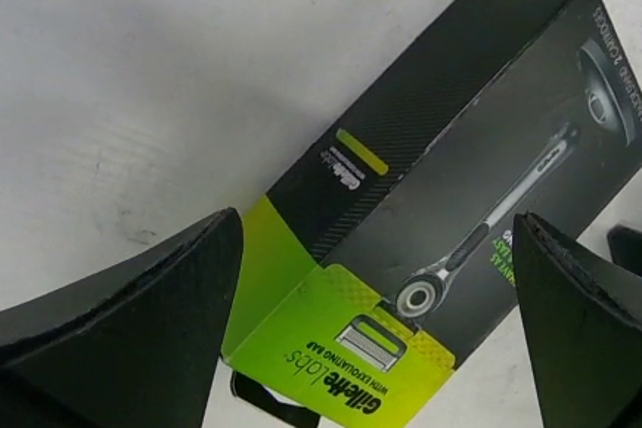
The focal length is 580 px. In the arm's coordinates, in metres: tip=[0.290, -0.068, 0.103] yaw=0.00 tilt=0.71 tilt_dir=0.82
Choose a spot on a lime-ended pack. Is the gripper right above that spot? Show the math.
Lime-ended pack: pixel (377, 272)
Where the gripper would land: (267, 120)
Offset right in the image ≈ 0.018 m
Offset up in the image ≈ -0.042 m
Image right, in the arm's axes = (cos(yaw), sin(yaw)) = (cos(0.00), sin(0.00)) = (1.000, 0.000)
Image up, in the arm's axes = (-sin(yaw), cos(yaw)) = (0.000, 1.000)
Move = offset right · image right + offset up · image up = 0.018 · (1.000, 0.000) + (-0.042) · (0.000, 1.000) = (0.018, -0.042) m
Goal = tip + move = (0.290, -0.068) + (0.018, -0.042) = (0.308, -0.110) m
Length of the move = √(0.018² + (-0.042)²) = 0.046 m
Lined up (within 0.02 m)? 0.046 ≥ 0.02, so no
